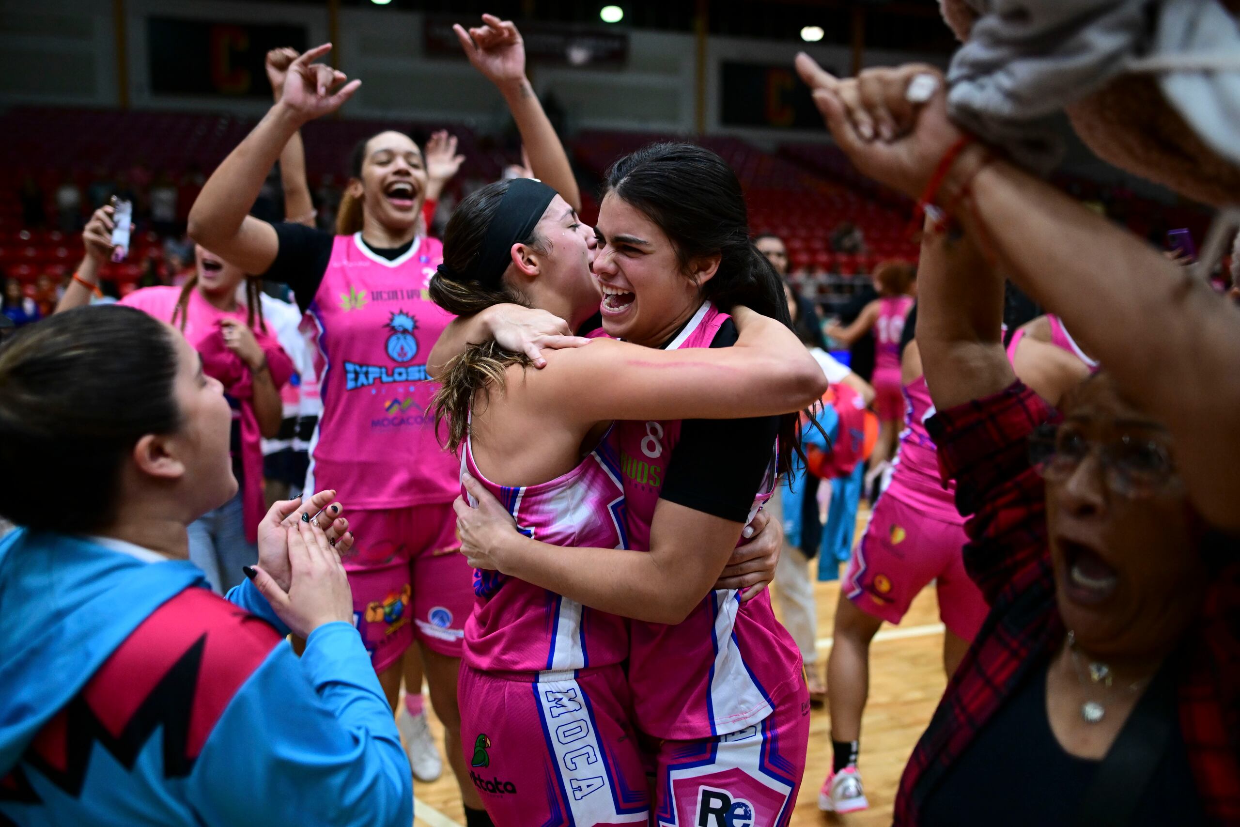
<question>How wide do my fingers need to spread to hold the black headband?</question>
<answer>0.2 ft.</answer>
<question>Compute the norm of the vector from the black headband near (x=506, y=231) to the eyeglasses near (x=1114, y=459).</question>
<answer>3.4 ft.</answer>
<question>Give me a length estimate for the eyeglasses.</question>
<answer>0.5 ft.</answer>
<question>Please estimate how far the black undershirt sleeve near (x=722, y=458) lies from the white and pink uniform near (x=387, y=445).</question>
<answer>4.1 ft.</answer>
